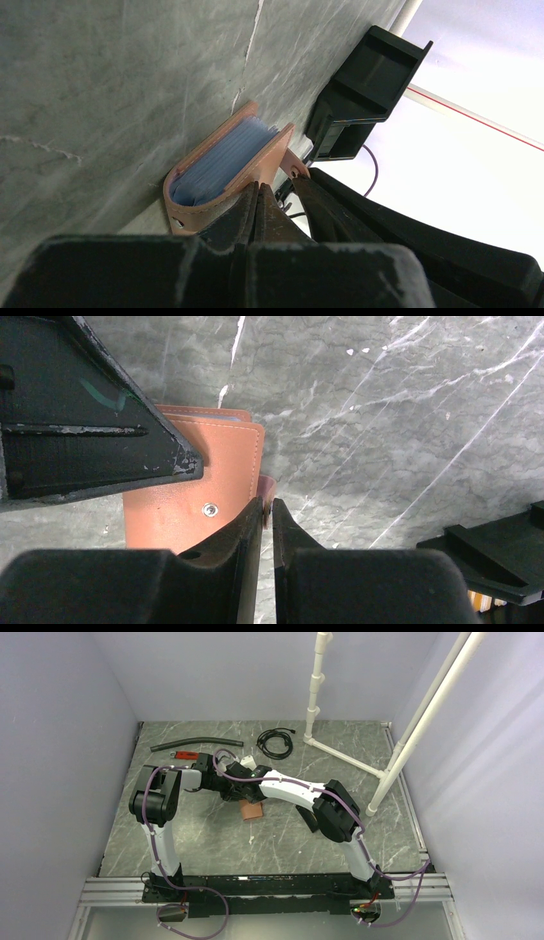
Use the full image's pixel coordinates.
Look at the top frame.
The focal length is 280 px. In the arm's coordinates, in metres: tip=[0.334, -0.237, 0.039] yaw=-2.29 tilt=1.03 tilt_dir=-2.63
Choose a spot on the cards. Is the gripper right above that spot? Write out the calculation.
Cards: pixel (218, 163)
Spot straight below the gripper: (215, 159)
Offset right in the picture ≈ -0.007 m
Offset up in the picture ≈ 0.026 m
Picture right, in the arm's axes = (cos(yaw), sin(yaw)) = (cos(-2.29), sin(-2.29)) = (-0.659, -0.752)
Picture up, in the arm's axes = (-sin(yaw), cos(yaw)) = (0.752, -0.659)
Move = offset right × picture right + offset up × picture up = -0.007 × (-0.659, -0.752) + 0.026 × (0.752, -0.659) = (0.024, -0.012) m
Target = tip + move = (0.334, -0.237) + (0.024, -0.012) = (0.358, -0.249) m
Distance to move = √(0.024² + (-0.012)²) = 0.027 m
Lined up (within 0.02 m)? 0.027 ≥ 0.02, so no
